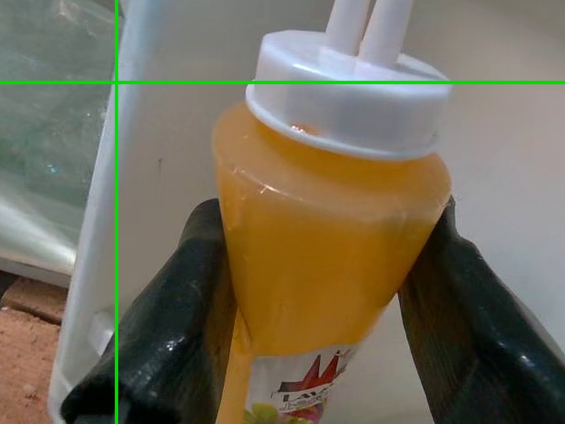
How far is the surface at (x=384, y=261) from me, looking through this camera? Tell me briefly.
67 mm or so.
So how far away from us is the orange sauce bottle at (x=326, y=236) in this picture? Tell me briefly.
Around 60 mm.
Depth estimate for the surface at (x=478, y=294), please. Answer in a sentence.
The camera is 62 mm from the surface at (x=478, y=294).
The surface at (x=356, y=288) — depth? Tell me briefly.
Roughly 69 mm from the viewpoint.
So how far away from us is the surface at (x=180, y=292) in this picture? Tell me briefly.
61 mm or so.
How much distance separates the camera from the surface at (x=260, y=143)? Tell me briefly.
Roughly 60 mm from the viewpoint.
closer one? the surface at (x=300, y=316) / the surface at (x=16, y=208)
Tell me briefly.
Going with the surface at (x=300, y=316).
